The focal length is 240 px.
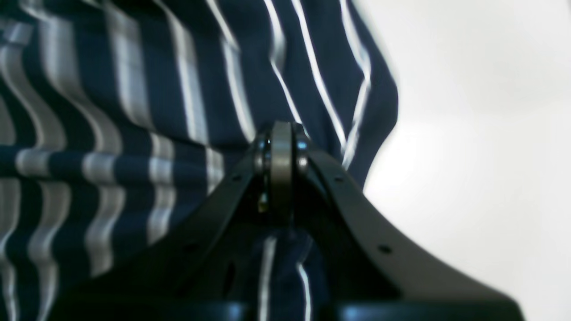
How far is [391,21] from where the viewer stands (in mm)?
172

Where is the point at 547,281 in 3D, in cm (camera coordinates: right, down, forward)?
(19.5, 9.1, 17.8)

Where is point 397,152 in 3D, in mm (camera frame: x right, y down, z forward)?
(76, -6, 168)

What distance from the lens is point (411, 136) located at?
0.170 metres

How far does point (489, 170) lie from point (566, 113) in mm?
88

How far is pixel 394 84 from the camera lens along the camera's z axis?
0.166 meters

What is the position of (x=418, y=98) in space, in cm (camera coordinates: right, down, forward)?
(9.3, -4.4, 17.2)

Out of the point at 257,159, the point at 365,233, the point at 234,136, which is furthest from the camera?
the point at 234,136

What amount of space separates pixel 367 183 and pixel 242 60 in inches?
4.37

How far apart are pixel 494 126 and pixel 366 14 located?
12.5 cm

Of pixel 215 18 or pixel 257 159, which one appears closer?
pixel 257 159

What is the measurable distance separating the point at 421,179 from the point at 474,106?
2.76 inches

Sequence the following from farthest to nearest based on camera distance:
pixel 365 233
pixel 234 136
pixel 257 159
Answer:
pixel 234 136
pixel 257 159
pixel 365 233

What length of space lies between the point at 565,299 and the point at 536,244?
0.051 m

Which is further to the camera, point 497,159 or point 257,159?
point 497,159

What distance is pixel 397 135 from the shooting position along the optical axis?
6.65 inches

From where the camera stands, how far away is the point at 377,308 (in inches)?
1.53

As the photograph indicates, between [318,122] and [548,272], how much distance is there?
21.0 centimetres

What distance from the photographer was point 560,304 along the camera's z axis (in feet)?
0.588

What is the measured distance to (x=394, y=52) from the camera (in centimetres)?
17.2

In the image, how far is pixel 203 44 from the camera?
143 millimetres

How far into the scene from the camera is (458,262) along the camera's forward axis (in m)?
0.170

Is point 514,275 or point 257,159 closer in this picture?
point 257,159
